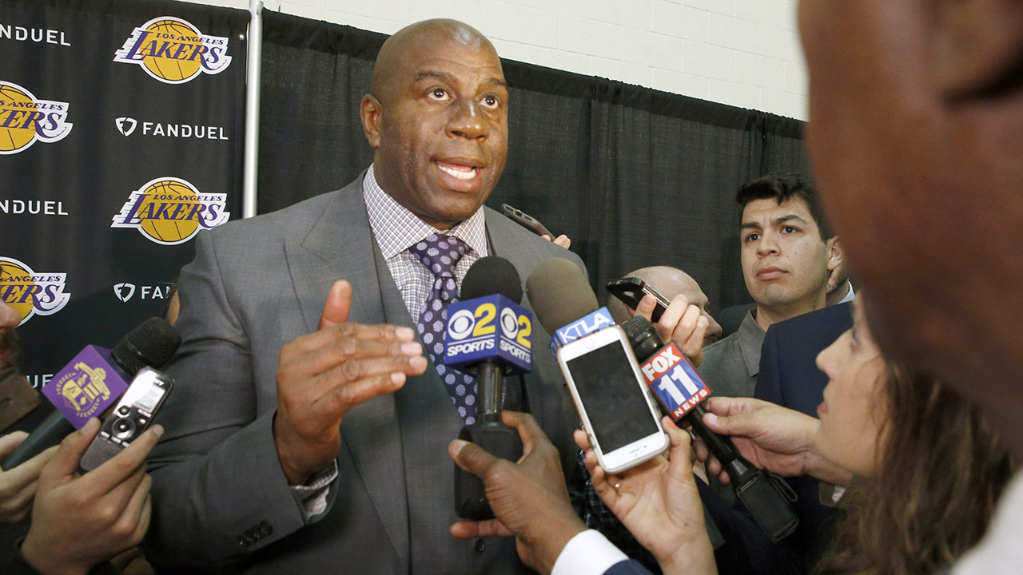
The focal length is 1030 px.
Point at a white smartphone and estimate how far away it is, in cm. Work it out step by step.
Pixel: (612, 399)
Edge pixels: (587, 335), (638, 463)
Apparent span = sqrt((638 - 587)^2 + (463 - 335)^2) = 138 px
True span ≈ 12.7 cm
Depth = focal length * true span / apparent span = 1030 * 12.7 / 138 = 94.8 cm
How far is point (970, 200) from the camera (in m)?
0.452
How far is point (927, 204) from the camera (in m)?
0.459
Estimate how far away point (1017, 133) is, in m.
0.445
